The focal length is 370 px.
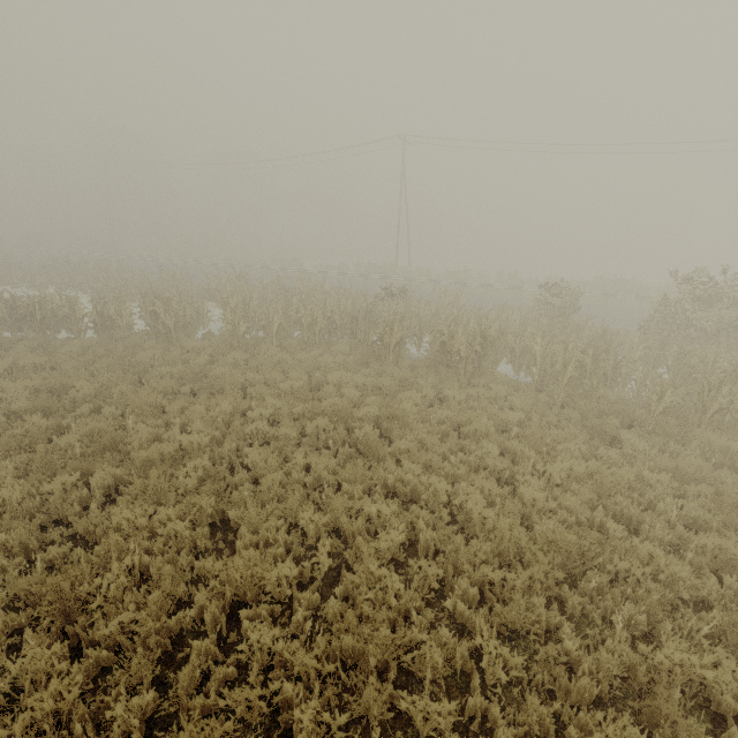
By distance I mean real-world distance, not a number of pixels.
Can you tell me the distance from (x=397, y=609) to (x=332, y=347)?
380 inches

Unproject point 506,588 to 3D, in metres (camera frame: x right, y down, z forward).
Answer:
(1.79, 2.86, 4.80)

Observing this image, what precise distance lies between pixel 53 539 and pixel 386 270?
98.1 ft

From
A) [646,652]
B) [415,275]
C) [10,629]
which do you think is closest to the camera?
[646,652]

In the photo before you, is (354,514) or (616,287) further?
(616,287)

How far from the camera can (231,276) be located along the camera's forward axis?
23.4 meters

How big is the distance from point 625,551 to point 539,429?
3205mm

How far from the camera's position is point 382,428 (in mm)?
8734

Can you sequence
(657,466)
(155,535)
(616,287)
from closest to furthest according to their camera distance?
1. (155,535)
2. (657,466)
3. (616,287)

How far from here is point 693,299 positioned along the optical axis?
1340 cm

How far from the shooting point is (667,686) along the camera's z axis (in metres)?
3.91

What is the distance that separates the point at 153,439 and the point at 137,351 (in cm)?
607

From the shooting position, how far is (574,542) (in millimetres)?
5094

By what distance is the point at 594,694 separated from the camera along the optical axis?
378 centimetres

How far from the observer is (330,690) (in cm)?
378

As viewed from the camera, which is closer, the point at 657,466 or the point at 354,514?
the point at 354,514

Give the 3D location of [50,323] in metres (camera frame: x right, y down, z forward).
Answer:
(-12.47, -1.78, 14.43)

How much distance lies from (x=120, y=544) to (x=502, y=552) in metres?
5.38

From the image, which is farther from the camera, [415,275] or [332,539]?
[415,275]

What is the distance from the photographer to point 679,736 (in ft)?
11.4

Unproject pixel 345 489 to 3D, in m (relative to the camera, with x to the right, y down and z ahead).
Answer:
(-0.42, 2.15, 6.58)
